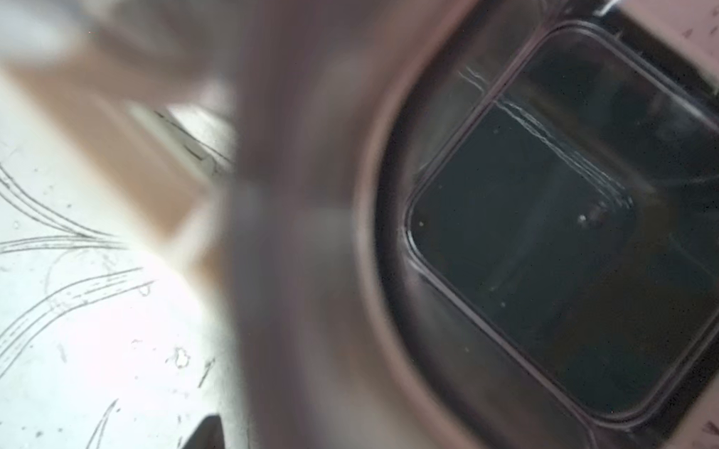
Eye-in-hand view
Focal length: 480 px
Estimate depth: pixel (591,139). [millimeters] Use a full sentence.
From the lens, pixel (591,139) is about 120 mm away.
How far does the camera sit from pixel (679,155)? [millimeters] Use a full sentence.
Pixel (679,155) has a depth from the camera of 120 mm.
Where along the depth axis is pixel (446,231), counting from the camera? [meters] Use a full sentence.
Seen from the camera, pixel (446,231) lies at a depth of 0.121 m.
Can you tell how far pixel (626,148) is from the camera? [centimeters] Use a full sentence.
Pixel (626,148) appears at a camera distance of 12.0 cm.
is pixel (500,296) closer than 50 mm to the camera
no
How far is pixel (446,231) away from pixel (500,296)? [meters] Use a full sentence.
Measured in 3D, the distance from pixel (446,231) to pixel (500,296) is 0.019 m.
